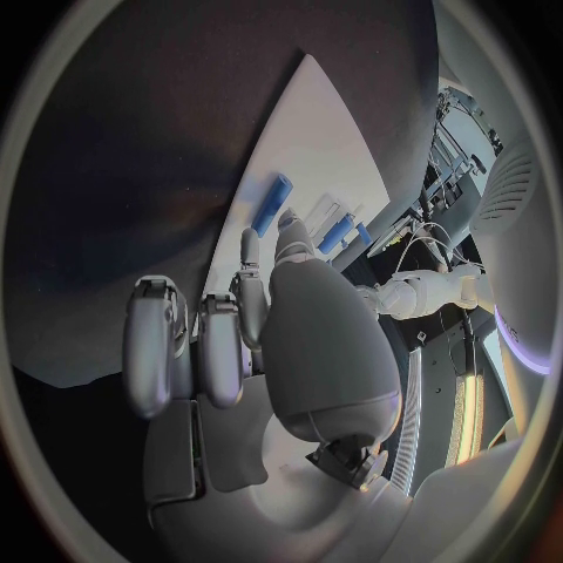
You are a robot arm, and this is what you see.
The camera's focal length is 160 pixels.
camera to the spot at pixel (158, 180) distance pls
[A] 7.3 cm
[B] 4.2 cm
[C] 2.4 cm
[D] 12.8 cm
[A]
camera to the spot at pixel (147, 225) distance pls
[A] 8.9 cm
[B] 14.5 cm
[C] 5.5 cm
[A]
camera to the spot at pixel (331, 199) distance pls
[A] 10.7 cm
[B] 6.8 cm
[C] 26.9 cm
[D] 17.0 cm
[D]
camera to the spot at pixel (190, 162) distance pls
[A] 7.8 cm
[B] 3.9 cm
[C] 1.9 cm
[A]
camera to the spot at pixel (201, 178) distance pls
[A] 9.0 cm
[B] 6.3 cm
[A]
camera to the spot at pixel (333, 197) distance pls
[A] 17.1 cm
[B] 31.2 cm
[A]
